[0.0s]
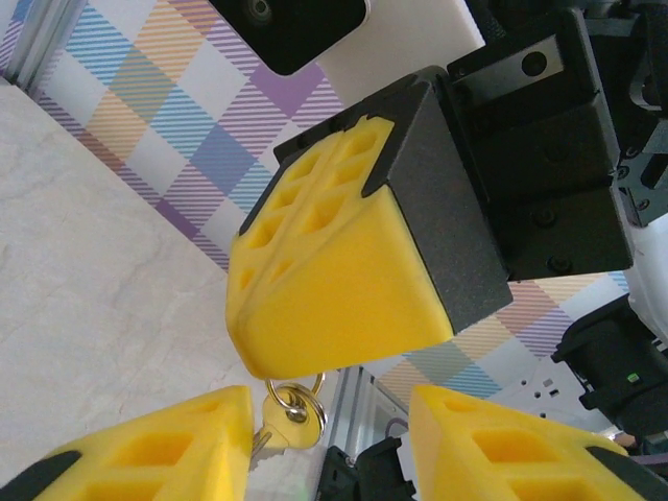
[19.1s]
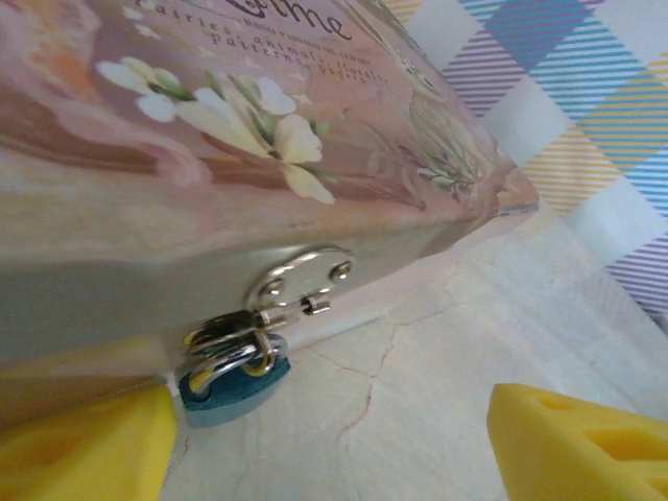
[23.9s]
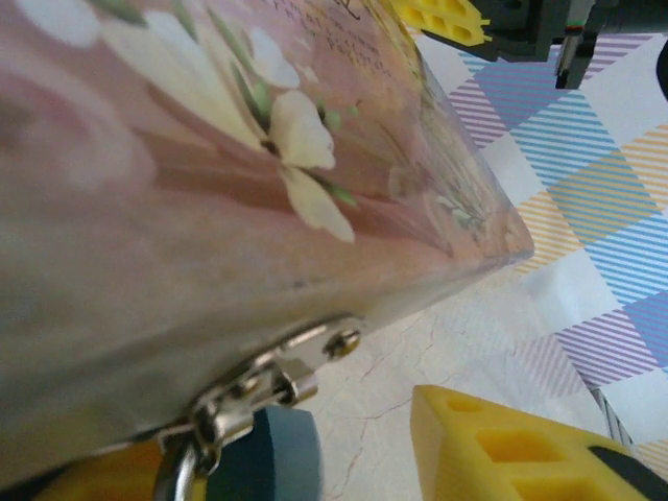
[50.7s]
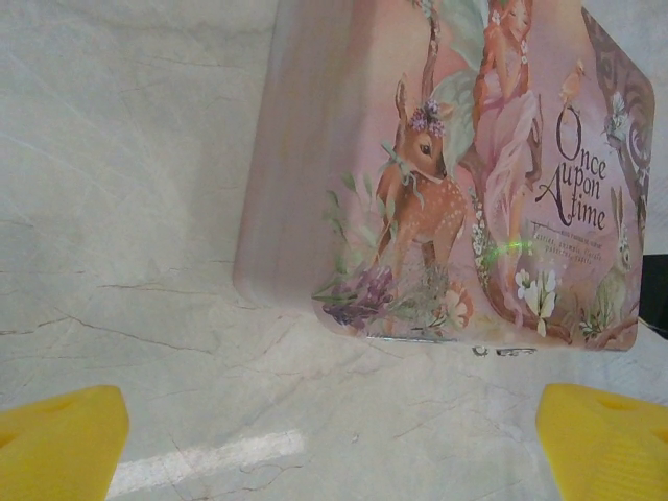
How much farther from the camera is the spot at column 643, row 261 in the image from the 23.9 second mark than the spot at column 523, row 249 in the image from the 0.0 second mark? 37 cm
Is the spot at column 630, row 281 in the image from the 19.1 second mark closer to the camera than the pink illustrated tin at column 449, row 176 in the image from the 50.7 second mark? No
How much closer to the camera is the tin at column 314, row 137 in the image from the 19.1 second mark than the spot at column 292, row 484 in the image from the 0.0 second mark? 42 cm
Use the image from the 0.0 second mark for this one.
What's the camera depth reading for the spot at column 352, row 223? 7 cm
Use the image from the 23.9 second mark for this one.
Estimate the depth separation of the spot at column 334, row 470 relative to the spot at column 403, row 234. 5 cm
